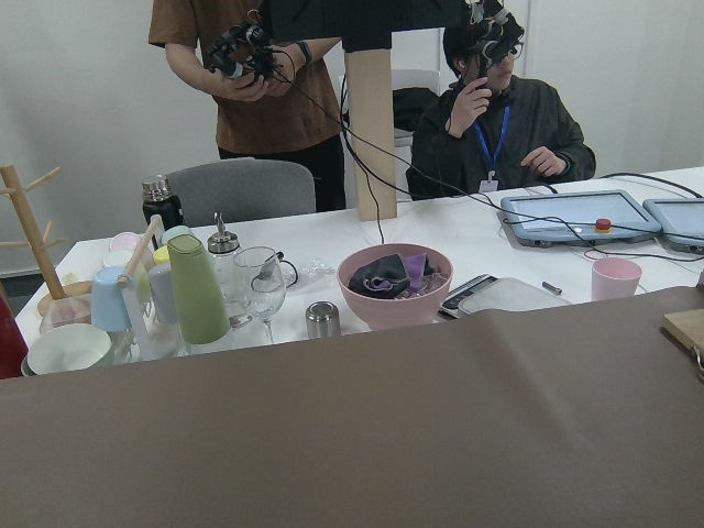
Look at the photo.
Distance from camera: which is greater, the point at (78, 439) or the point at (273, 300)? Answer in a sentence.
The point at (273, 300) is further.
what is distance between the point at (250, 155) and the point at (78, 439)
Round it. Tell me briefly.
About 1.10 m, straight-line.
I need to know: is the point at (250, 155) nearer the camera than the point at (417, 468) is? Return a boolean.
False
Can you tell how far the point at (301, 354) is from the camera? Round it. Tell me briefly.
Depth: 0.68 m.
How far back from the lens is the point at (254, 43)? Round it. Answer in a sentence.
I'd estimate 1.15 m.
